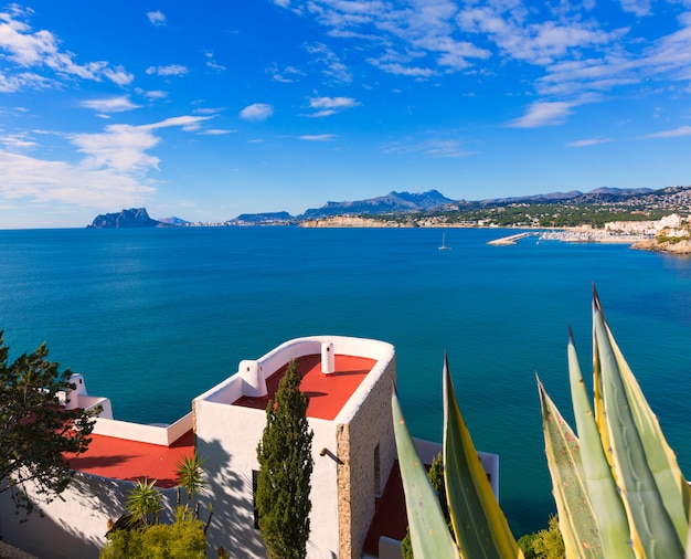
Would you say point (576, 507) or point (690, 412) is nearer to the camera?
point (576, 507)

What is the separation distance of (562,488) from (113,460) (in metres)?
14.1

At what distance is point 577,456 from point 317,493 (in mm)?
8482

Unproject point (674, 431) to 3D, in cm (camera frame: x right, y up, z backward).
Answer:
(1793, -826, -2339)

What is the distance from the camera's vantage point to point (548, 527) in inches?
658

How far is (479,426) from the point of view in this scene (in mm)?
24094

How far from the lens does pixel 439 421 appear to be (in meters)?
25.0

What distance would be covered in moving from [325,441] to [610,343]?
8.99 m

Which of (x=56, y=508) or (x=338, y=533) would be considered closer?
(x=338, y=533)

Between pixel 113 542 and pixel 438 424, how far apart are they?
61.3 feet

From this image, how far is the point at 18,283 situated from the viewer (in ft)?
242

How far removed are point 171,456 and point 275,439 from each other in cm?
610

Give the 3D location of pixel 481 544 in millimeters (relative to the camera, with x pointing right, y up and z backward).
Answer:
(879, -1705, -2771)

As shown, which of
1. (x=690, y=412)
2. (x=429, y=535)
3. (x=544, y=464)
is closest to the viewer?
(x=429, y=535)

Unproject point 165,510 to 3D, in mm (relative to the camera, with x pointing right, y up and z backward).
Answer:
(-4973, -6372, -11844)

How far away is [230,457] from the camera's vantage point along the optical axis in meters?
11.2

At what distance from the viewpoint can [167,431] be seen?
14.2 m

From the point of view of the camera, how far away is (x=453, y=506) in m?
2.65

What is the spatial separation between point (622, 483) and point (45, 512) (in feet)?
52.8

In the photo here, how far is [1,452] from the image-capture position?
10.6m

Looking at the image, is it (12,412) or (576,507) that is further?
(12,412)

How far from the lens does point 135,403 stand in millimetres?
28688

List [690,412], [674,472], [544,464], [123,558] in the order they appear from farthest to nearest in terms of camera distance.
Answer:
1. [690,412]
2. [544,464]
3. [123,558]
4. [674,472]
